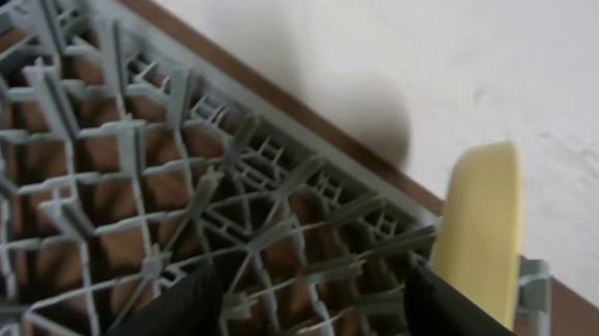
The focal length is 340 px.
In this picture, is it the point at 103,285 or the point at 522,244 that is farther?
the point at 522,244

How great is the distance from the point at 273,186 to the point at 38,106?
185mm

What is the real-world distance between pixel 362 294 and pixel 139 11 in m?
0.338

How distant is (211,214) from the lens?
26.8 centimetres

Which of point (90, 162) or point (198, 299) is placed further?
point (90, 162)

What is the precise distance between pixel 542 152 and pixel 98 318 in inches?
14.33

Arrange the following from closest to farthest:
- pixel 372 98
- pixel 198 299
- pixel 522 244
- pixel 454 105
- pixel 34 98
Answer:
pixel 198 299
pixel 34 98
pixel 454 105
pixel 372 98
pixel 522 244

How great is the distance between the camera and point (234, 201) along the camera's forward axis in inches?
10.93

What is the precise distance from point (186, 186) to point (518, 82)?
26.9 cm

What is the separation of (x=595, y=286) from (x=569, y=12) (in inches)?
14.39

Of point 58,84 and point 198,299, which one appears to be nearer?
point 198,299

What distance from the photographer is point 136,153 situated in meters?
0.224

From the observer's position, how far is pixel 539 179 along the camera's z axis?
12.04 inches

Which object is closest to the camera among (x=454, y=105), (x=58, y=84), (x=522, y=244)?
(x=58, y=84)

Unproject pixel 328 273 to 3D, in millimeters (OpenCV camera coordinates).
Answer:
(25, 91, 286)

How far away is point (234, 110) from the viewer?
0.305 meters

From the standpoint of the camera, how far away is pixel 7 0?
25.7 centimetres

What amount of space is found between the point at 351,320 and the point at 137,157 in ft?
0.697

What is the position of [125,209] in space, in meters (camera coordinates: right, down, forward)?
(-0.128, 0.030, 0.249)

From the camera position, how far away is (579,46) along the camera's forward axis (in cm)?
21.3

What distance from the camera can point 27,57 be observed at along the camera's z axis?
26.0cm

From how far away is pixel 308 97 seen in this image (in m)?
0.347

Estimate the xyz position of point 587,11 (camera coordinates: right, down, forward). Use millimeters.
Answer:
(176, -96, 198)
